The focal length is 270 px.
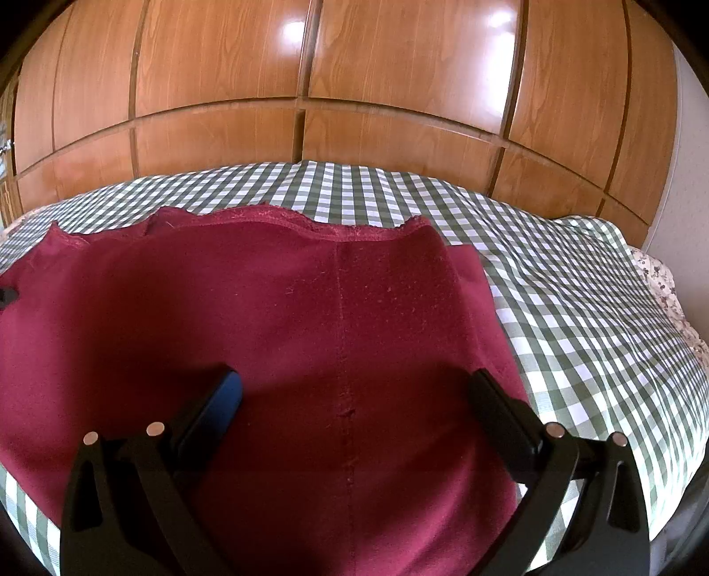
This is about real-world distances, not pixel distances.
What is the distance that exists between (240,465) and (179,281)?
0.326 feet

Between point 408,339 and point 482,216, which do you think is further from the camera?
point 482,216

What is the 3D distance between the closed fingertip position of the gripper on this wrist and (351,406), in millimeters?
35

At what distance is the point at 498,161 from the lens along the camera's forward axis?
445mm

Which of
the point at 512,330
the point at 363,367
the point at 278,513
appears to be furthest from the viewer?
the point at 512,330

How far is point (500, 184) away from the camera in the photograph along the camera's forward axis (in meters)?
0.47

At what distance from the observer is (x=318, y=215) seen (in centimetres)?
27.3

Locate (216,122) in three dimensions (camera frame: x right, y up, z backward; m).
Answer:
(-0.246, 0.319, -0.384)

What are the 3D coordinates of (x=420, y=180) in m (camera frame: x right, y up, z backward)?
(0.113, 0.179, -0.390)

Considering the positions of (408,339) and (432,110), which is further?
(432,110)

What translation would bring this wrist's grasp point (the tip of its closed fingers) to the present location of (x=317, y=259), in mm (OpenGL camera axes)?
(-19, 57, -28)

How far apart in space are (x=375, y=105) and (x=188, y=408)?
49.8 centimetres

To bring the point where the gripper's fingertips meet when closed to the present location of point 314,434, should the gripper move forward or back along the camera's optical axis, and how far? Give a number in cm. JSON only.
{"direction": "back", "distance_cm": 4.3}

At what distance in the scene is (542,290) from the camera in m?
0.21

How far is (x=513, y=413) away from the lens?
0.07 metres

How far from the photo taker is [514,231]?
1.102 feet

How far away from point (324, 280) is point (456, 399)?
9.0 cm

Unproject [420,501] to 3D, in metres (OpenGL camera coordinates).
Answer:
(0.023, -0.066, -0.065)

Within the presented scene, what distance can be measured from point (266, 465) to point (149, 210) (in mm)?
359

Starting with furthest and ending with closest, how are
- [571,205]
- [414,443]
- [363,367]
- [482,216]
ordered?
[571,205] → [482,216] → [363,367] → [414,443]

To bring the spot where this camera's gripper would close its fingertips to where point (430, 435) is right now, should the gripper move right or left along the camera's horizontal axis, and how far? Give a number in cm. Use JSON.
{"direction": "right", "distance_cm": 2.9}

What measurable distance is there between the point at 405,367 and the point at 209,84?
548 mm

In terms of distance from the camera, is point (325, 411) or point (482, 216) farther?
point (482, 216)

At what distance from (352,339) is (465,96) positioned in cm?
50.7

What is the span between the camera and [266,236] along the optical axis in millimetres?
160

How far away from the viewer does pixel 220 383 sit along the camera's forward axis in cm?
8.6

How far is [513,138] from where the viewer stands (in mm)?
408
